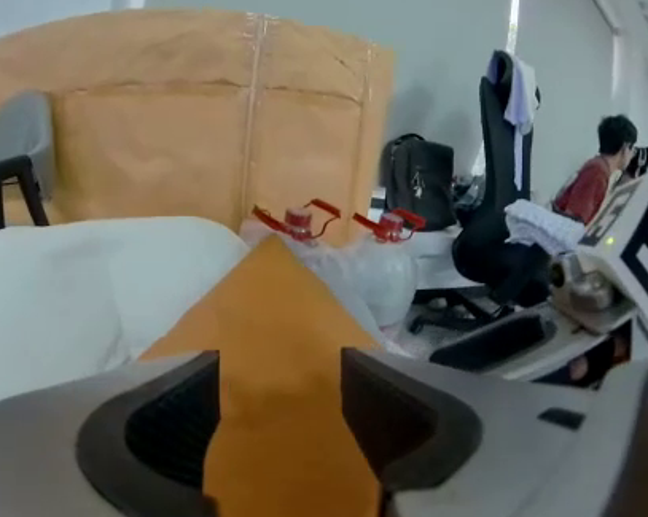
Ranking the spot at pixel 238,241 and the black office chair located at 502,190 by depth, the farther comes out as the black office chair located at 502,190.
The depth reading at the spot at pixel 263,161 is 62.0 cm.
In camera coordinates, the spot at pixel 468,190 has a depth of 116.8 cm.
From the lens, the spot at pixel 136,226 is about 24.6 cm away.
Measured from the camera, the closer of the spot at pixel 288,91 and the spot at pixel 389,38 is the spot at pixel 288,91.
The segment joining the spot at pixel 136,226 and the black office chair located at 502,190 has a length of 92.8 cm.
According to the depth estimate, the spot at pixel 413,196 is 93.7 cm from the camera.
